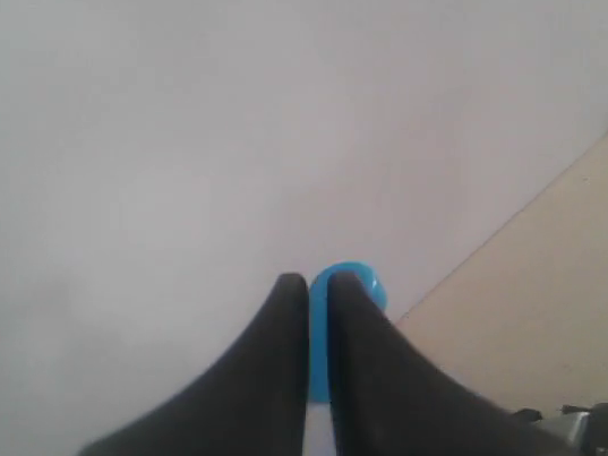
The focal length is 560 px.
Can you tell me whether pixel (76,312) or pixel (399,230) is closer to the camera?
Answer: pixel (76,312)
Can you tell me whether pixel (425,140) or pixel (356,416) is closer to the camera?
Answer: pixel (356,416)
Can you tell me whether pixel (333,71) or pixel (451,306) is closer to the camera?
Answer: pixel (333,71)
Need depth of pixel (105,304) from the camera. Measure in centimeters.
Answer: 35.7
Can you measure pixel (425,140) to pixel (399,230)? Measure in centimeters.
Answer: 8.2
